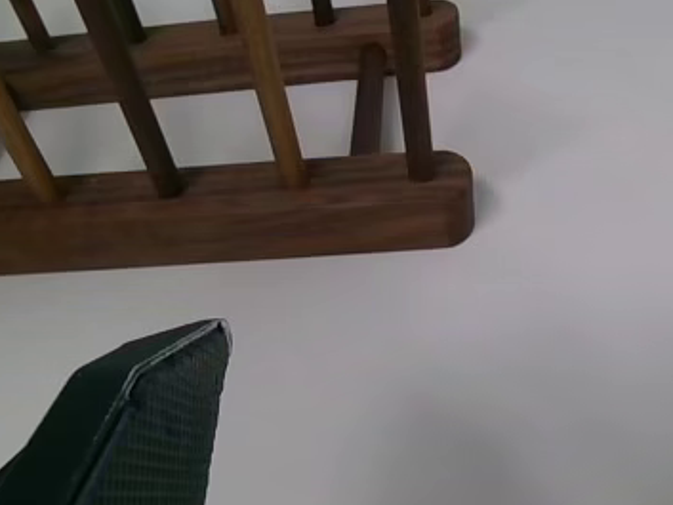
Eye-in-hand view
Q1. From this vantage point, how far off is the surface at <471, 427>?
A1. 16.4 cm

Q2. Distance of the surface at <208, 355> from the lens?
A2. 9.8 cm

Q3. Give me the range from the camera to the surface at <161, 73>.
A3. 30.5 cm

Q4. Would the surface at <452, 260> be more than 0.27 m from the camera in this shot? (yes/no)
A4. No

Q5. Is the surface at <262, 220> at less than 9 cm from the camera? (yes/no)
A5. No

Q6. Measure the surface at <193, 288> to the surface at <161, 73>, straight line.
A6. 11.6 cm

